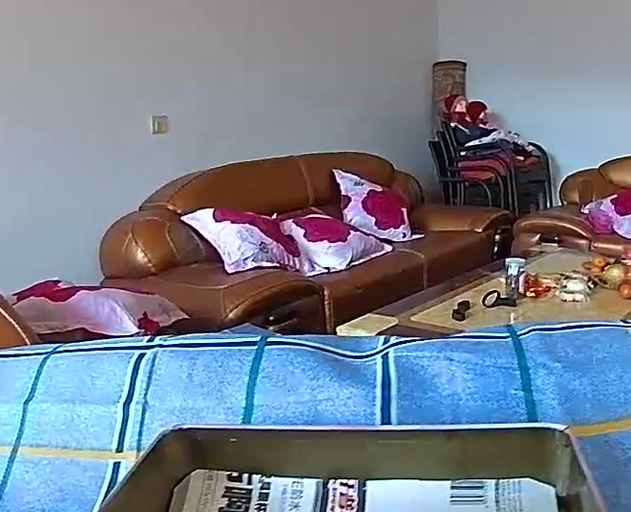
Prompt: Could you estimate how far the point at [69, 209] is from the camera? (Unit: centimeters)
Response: Approximately 244.6 centimeters.

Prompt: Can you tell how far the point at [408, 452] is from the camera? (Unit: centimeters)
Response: About 26.8 centimeters from the camera.

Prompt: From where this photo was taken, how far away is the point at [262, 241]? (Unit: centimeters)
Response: Its depth is about 232.8 centimeters.

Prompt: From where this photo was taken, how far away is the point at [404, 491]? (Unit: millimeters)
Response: The camera is 271 millimeters from the point at [404, 491].

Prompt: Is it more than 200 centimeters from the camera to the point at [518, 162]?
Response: yes

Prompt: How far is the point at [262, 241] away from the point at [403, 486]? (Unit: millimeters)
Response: 2079 millimeters

